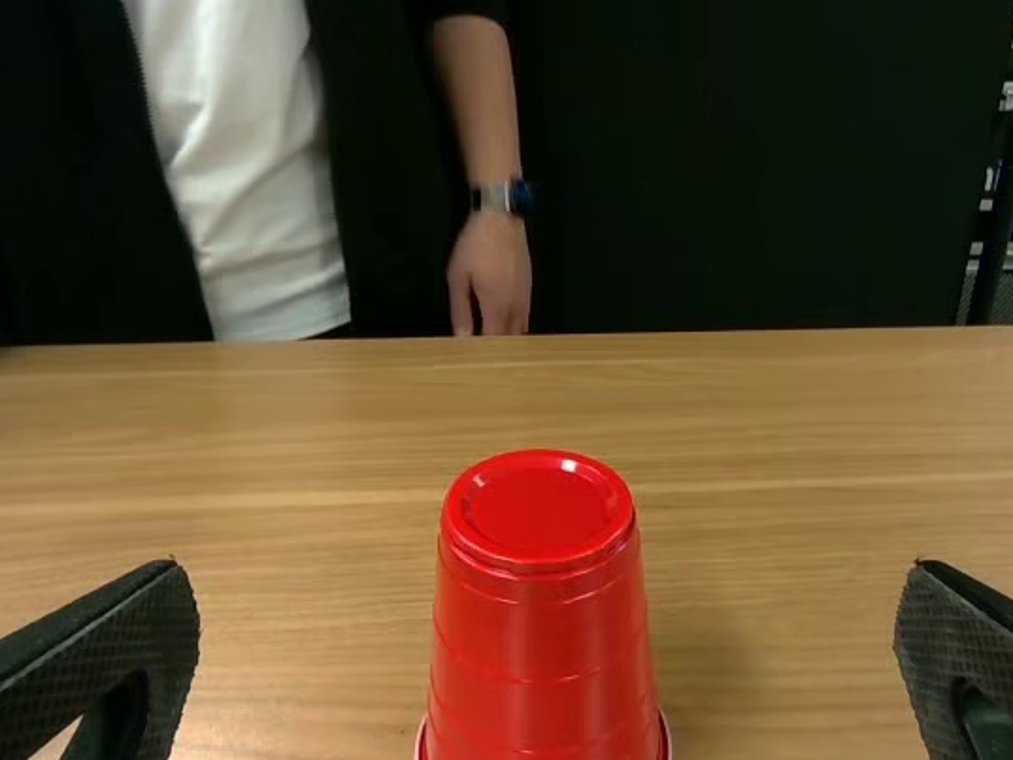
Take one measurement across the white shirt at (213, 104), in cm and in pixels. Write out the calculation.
Actual span ~ 13.6 cm
Opposite edges: (152, 117), (318, 82)
Apparent span = sqrt((318 - 152)**2 + (117 - 82)**2) = 170 px
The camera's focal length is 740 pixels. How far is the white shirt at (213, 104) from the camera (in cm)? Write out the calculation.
Distance from the camera = focal length * actual span / apparent span = 740 * 13.6 / 170 = 59.2 cm
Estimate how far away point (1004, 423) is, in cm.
49.6
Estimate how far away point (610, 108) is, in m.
0.742
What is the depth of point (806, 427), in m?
0.497
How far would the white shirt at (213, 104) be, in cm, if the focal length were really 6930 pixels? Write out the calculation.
Distance from the camera = focal length * actual span / apparent span = 6930 * 13.6 / 170 = 554.4 cm
